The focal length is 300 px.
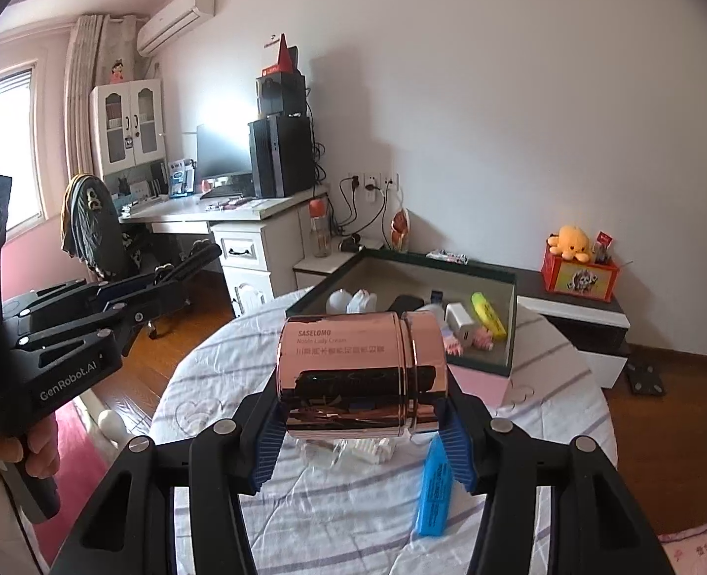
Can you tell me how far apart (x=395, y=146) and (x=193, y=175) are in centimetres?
144.0

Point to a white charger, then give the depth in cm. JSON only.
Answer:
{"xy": [460, 322], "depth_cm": 36.7}

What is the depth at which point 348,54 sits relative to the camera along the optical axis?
116.6 cm

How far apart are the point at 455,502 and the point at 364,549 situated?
0.09 m

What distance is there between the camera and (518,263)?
1301mm

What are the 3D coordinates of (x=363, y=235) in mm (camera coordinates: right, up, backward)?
(53, 270, -1560)

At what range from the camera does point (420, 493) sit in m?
0.22

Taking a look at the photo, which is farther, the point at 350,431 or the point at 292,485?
the point at 292,485

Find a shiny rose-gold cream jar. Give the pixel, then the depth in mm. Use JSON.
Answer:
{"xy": [361, 374], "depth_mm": 88}

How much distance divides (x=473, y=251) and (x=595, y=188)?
688 millimetres

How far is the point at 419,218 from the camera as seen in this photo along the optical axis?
1.42m

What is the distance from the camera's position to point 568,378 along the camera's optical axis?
302mm

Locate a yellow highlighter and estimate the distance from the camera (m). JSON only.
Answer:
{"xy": [488, 315], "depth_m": 0.420}

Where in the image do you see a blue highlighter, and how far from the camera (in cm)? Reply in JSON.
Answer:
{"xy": [433, 490], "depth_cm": 20.6}

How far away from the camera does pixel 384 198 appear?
4.706ft

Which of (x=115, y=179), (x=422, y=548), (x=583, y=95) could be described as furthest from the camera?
(x=115, y=179)

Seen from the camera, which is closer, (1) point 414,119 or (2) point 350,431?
(2) point 350,431

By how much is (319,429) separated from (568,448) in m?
0.08

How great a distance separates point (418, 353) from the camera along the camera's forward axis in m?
0.09

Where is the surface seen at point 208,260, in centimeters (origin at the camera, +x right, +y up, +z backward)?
(-9.2, 1.7, -17.8)

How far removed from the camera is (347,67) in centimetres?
120.4

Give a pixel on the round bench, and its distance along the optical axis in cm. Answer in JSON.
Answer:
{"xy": [228, 349], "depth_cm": 40.1}
